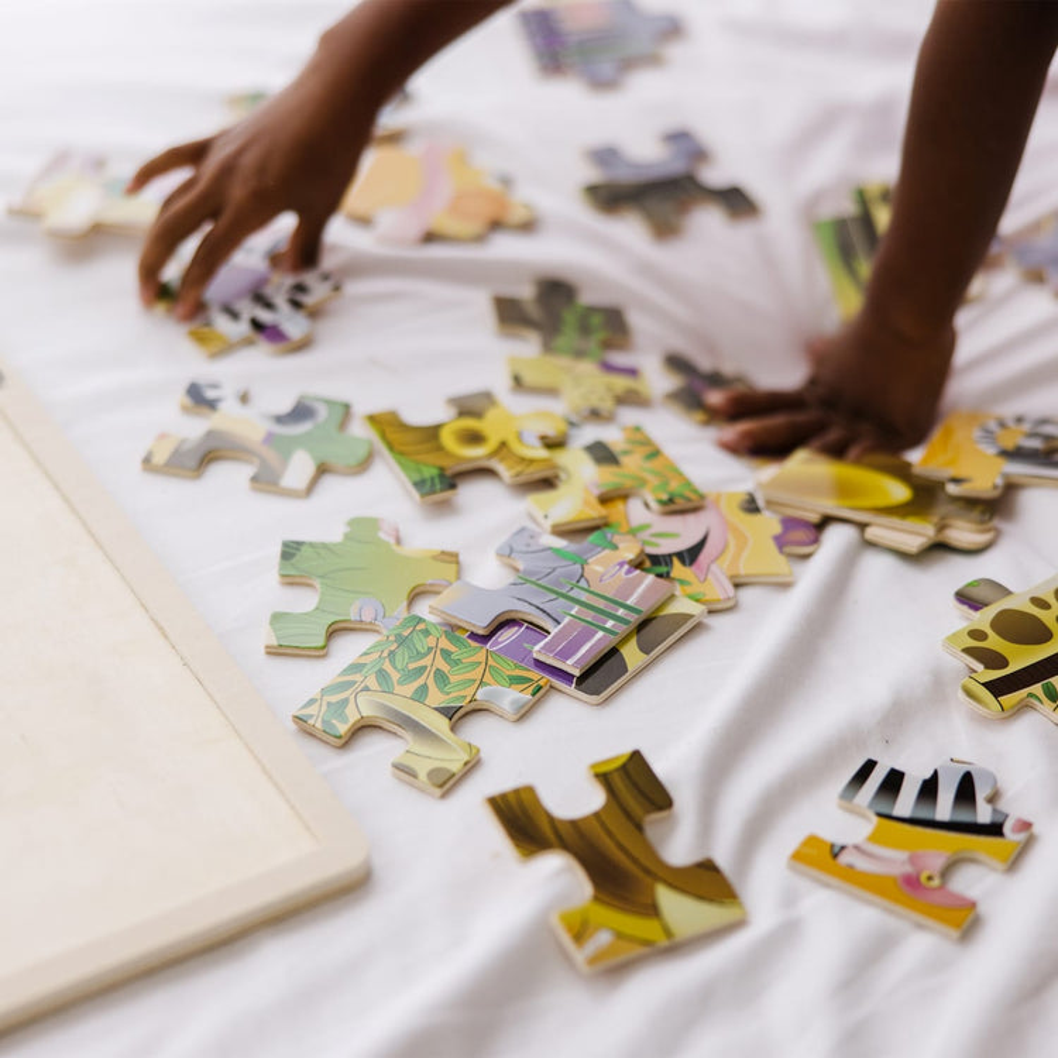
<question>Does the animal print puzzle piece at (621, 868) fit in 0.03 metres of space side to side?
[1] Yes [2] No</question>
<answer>[2]</answer>
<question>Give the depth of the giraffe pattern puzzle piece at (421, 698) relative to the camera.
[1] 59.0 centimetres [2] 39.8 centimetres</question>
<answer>[1]</answer>
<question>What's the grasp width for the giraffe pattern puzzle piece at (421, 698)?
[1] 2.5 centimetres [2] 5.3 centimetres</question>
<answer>[2]</answer>
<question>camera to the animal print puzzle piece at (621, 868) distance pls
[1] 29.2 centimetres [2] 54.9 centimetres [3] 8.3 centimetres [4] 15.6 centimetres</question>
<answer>[2]</answer>
